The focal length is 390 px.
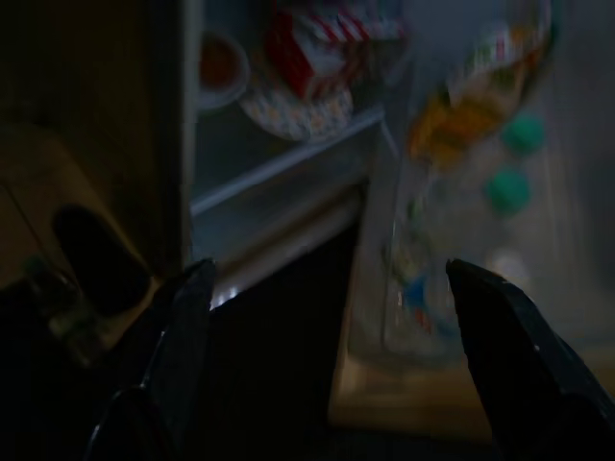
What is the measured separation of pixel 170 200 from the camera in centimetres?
35.5

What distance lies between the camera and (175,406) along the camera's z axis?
7.7 centimetres

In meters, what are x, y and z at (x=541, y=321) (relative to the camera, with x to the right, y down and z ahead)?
(0.045, 0.018, 0.076)

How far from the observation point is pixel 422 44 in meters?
0.61

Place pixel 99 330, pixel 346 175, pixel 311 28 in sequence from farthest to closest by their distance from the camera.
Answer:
pixel 346 175 > pixel 99 330 > pixel 311 28

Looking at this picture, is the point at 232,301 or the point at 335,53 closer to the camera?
the point at 335,53

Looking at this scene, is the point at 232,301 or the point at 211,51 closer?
the point at 211,51

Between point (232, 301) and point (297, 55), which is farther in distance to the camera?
point (232, 301)

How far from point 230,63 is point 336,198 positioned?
1.265ft

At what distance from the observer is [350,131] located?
1.975 ft

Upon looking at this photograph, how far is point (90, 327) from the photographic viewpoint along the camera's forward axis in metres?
0.62

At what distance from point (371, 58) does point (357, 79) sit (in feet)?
0.13

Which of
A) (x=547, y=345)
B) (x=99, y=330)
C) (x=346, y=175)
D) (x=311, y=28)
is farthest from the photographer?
(x=346, y=175)

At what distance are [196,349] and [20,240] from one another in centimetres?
74.9

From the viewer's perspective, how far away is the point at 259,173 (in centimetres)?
52.3

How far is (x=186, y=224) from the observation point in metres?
0.42

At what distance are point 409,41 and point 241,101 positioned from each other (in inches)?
11.38

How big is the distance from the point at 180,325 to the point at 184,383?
0.01 m

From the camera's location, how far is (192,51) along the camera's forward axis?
0.678 ft

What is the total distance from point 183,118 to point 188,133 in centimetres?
2.2

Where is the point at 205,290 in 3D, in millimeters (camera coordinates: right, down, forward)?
(-29, 16, 104)

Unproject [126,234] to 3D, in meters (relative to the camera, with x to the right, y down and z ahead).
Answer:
(-0.338, 0.009, 0.703)

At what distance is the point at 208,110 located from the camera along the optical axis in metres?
0.54
